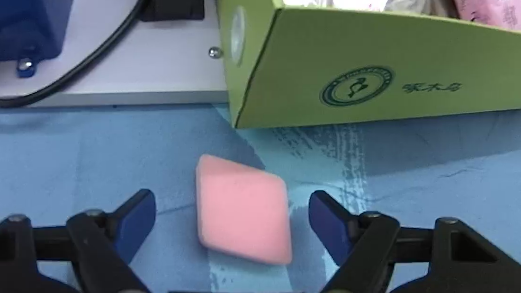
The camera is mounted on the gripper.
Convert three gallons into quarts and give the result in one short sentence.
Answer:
Three gallons equal 12 quarts.
Estimate the pink sponge at x=243, y=214's real width, not how big it looks in the image. (in cm)
Answer:
4.3 cm
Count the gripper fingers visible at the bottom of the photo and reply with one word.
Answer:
Two
How much is the distance from the pink sponge at x=243, y=214 to the green box at x=391, y=79? (in cm)
Answer:
9.2 cm
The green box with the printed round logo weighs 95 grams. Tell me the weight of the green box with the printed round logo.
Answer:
The green box weighs 95 grams.
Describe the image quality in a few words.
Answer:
Slightly soft, evenly lit
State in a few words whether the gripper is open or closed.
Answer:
It is open
